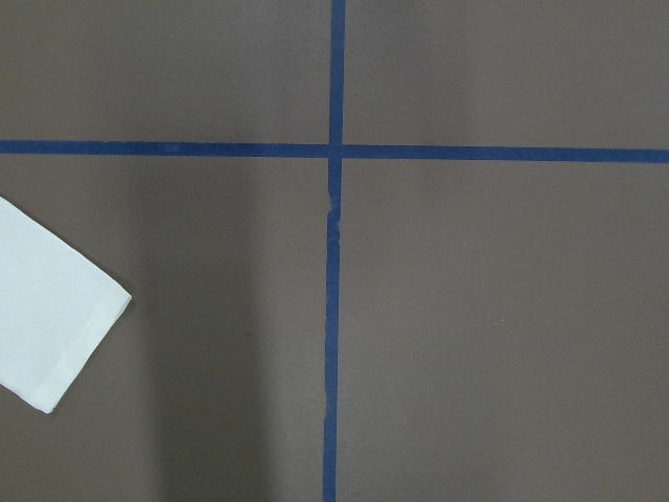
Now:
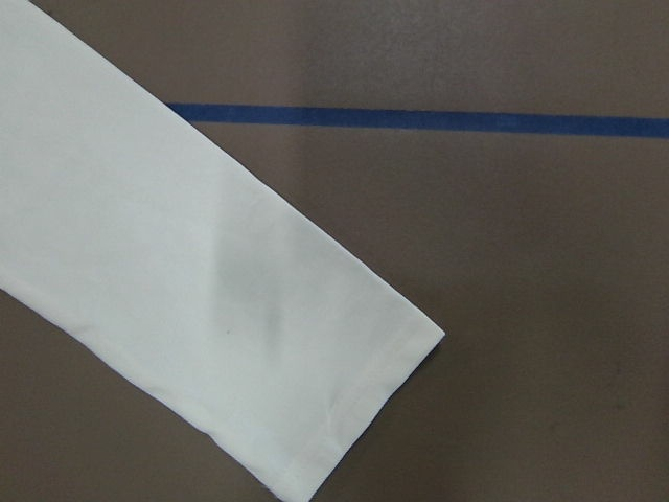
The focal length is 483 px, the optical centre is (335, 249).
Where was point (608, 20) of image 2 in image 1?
[239, 74]
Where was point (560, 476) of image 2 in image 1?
[214, 380]
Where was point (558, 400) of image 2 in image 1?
[211, 333]
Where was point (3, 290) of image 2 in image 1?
out of view
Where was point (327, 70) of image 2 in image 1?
[43, 111]
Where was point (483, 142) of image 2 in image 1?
[156, 163]
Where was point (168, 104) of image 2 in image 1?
out of view
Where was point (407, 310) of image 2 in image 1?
[110, 281]
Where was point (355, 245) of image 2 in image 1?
[72, 238]
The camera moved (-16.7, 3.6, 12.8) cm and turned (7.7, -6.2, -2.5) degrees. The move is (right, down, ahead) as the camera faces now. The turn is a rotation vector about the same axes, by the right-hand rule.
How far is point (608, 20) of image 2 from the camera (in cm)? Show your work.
Same point in image 1: (239, 74)
Lens distortion: small
Corrected for the turn = (239, 74) rotated by (-7.7, 6.2, 2.5) degrees = (301, 144)
Shift in x = 301 - 608 = -307 px
Pixels from centre = 301 - 335 = -34 px
Depth = (focal length · move right - pixels from centre · move ahead) / shift = (483 · (-16.7) - (-34) · 12.8) / (-307) = (-8066.1 - (-435.2)) / (-307) = -7630.9 / (-307) = 24.9 cm
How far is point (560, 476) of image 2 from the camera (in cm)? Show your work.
Same point in image 1: (214, 380)
Lens distortion: small
Corrected for the turn = (214, 380) rotated by (-7.7, 6.2, 2.5) degrees = (257, 444)
Shift in x = 257 - 560 = -303 px
Pixels from centre = 257 - 335 = -78 px
Depth = (focal length · move right - pixels from centre · move ahead) / shift = (483 · (-16.7) - (-78) · 12.8) / (-303) = (-8066.1 - (-998.4)) / (-303) = -7067.7 / (-303) = 23.3 cm
